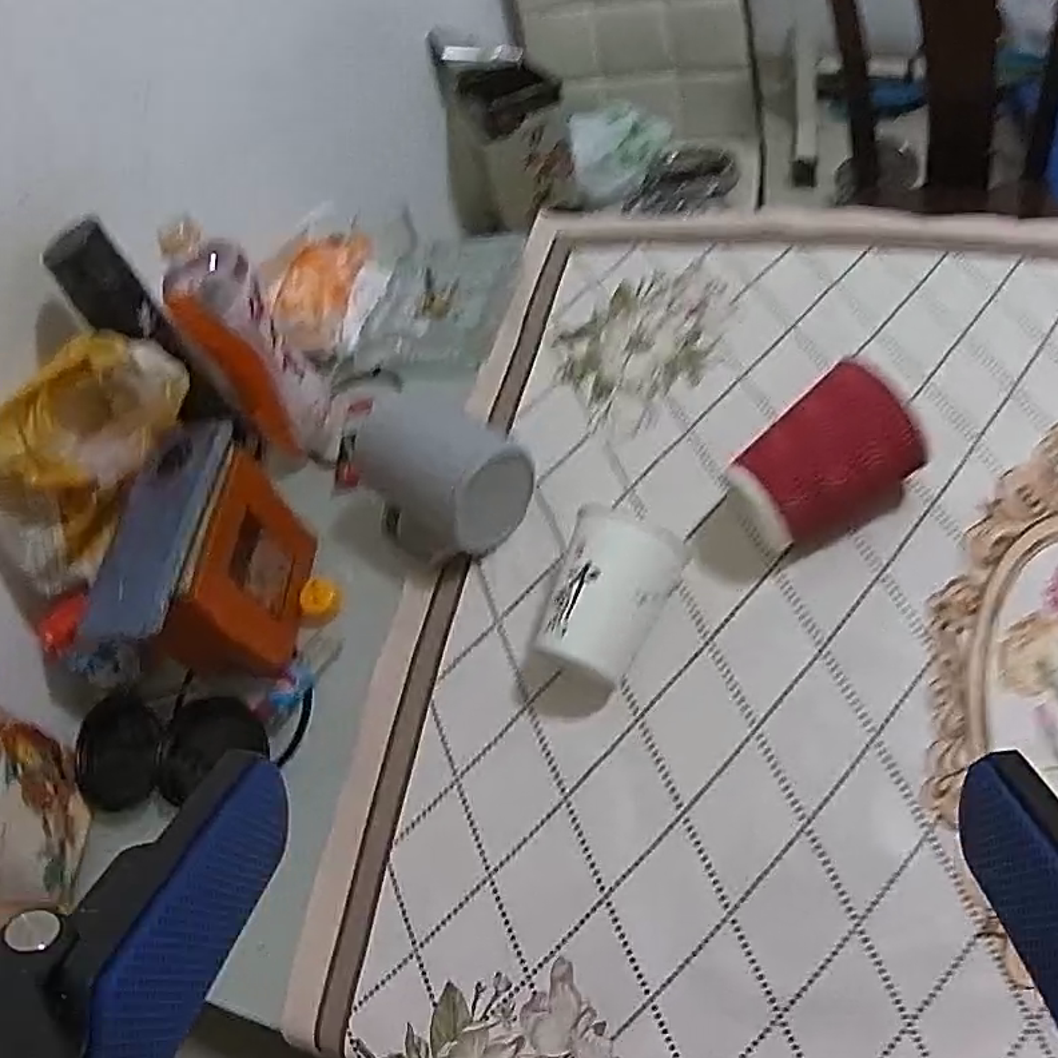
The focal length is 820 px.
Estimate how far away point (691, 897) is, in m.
0.411
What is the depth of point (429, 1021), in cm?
38.9
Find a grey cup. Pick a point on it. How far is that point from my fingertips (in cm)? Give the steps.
Where the fingertips would meet: at (616, 731), depth ≈ 13.1 cm
Grey cup: at (452, 481), depth ≈ 50.4 cm
Ahead = object depth − fingertip depth = 50.4 − 13.1 = 37.3 cm
Right of the fingertips ≈ -10.3 cm
Down from the fingertips ≈ -5.7 cm
Total distance = √(ahead² + right² + down²) = √(37.3² + (-10.3)² + (-5.7)²) = 39.1 cm
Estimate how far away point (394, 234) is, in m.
0.736
